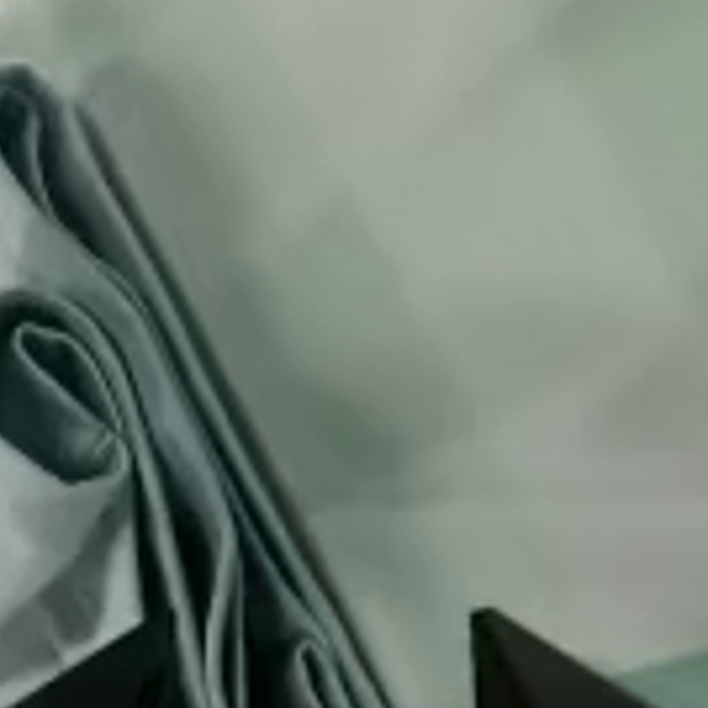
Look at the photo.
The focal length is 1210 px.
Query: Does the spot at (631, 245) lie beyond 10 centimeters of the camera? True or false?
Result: True.
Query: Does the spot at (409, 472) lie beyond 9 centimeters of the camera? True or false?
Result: True.
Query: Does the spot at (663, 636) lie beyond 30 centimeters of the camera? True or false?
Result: False.
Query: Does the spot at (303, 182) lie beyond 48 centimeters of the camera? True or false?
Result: False.
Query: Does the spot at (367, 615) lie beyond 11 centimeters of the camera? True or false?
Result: True.
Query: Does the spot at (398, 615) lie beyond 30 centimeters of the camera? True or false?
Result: False.
